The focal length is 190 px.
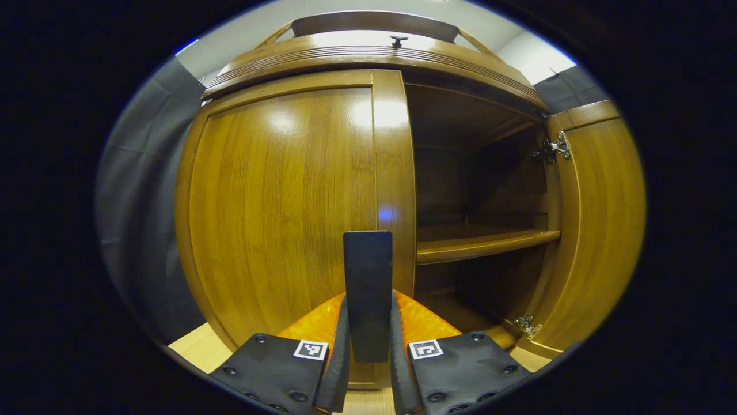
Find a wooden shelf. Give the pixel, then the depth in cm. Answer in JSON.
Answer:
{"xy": [483, 245], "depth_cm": 17.4}

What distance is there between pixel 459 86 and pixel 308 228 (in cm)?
27.5

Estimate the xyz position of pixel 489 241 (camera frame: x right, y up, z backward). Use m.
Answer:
(0.154, -0.045, -0.195)

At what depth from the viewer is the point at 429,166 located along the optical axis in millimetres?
518

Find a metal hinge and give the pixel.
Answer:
[554, 148]

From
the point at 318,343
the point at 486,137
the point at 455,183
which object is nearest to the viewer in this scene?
the point at 318,343

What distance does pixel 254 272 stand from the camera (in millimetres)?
151

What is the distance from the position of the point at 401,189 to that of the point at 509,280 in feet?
1.282

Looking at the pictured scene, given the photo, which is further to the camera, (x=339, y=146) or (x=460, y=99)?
(x=460, y=99)

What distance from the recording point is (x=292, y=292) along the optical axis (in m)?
0.153

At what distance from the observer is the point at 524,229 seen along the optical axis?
0.270m

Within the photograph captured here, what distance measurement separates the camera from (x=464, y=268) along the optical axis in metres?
0.533

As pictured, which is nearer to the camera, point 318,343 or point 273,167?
point 318,343

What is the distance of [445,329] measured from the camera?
76 millimetres

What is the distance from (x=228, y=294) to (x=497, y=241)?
0.332 m

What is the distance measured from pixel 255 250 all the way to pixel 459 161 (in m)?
0.589

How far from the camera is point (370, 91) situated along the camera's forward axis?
0.522 feet

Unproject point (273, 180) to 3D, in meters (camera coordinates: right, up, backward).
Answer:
(-0.089, 0.032, -0.155)

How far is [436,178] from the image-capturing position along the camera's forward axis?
1.718ft
